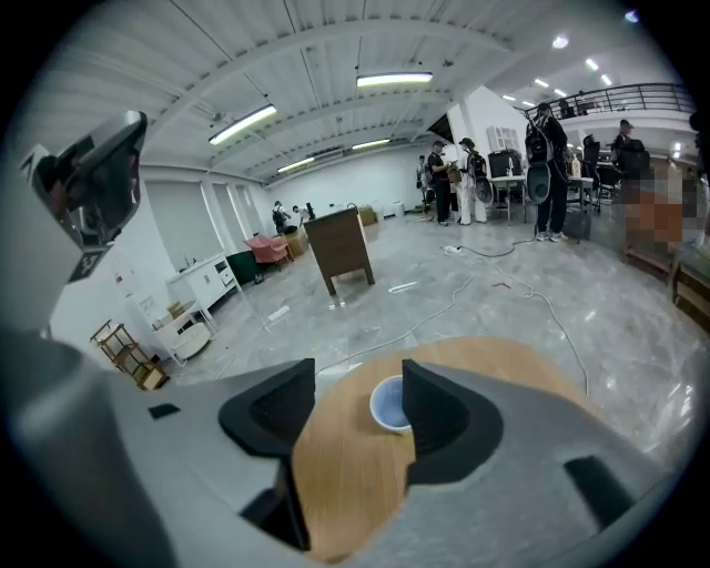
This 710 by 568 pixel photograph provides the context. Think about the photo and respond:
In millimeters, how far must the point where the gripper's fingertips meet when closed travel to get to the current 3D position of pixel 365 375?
262

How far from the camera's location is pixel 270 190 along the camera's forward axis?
5165mm

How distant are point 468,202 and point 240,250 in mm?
5379

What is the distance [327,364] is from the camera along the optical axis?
2.994ft

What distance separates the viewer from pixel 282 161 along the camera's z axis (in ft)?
13.973

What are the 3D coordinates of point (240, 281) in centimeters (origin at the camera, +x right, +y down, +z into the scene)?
(-251.0, 8.7, 315.4)

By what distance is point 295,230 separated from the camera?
4485 mm

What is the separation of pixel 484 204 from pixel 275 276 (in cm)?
420.3

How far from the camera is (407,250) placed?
231.1 centimetres

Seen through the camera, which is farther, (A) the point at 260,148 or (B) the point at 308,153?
(B) the point at 308,153

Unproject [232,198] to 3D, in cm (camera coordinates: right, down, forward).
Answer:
(-348.0, -222.5, 375.5)

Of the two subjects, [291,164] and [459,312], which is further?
[291,164]

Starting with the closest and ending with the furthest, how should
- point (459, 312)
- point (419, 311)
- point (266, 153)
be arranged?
1. point (459, 312)
2. point (419, 311)
3. point (266, 153)

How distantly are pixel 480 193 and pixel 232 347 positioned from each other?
13.413 feet

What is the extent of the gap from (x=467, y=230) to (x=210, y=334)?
3950 mm

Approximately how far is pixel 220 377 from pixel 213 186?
4516 mm

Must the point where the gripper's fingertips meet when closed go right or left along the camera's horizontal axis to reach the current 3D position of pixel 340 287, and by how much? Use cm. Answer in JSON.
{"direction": "left", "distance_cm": 17.3}

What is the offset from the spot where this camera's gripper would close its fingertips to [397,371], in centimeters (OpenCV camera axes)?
(9.1, 13.8, 19.9)

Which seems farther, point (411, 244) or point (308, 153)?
point (308, 153)

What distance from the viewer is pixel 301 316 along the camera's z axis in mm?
1474

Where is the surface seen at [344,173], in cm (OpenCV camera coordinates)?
(-41.4, -358.0, 517.5)

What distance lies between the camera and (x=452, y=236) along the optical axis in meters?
2.347

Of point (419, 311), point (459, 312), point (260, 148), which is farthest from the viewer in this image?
point (260, 148)

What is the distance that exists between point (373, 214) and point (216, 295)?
519.2 cm

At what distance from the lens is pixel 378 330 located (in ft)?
3.511

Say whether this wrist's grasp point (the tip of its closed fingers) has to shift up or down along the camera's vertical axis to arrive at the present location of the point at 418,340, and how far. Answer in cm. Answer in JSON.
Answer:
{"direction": "down", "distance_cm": 31.3}

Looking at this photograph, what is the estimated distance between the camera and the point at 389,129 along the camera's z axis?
392.4cm
